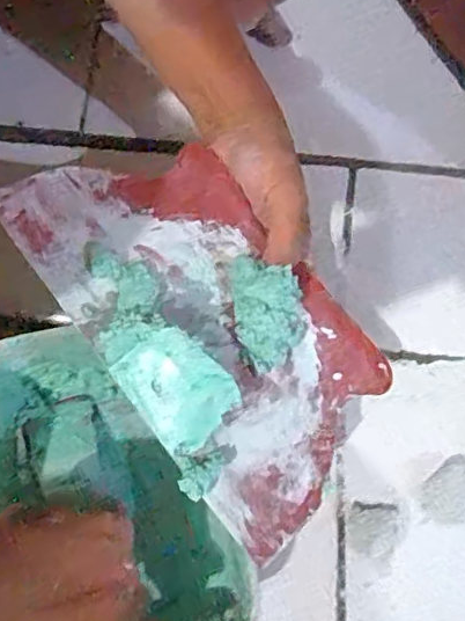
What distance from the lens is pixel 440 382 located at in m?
0.49

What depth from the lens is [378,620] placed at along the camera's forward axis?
0.42 metres

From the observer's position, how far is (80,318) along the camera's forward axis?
1.006 ft

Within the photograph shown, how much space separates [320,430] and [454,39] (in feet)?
1.06

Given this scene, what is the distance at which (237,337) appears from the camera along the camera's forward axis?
0.35 metres

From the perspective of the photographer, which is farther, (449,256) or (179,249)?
(449,256)

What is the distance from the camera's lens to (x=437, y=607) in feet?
1.40

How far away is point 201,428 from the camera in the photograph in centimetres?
30.0

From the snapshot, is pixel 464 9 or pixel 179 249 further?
pixel 464 9

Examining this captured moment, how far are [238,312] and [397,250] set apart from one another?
19.0cm

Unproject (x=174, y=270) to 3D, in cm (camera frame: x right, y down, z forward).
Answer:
(-3.1, -2.1, 34.7)

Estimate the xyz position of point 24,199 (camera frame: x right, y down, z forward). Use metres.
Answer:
(-0.100, -0.053, 0.316)

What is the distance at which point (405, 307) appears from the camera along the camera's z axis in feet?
1.60

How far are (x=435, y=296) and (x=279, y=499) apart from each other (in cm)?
23.9

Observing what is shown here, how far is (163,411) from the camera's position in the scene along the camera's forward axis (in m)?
0.30

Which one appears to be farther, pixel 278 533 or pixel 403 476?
pixel 403 476

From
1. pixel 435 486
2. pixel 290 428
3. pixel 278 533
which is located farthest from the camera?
pixel 435 486

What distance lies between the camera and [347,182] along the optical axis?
47.8 centimetres

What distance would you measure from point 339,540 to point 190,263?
8.56 inches

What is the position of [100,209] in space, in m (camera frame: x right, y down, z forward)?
(-0.068, -0.052, 0.339)

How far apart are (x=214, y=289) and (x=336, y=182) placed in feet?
0.56

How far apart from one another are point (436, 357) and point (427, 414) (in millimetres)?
43

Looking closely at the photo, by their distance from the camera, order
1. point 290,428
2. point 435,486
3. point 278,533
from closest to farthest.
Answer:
point 278,533, point 290,428, point 435,486
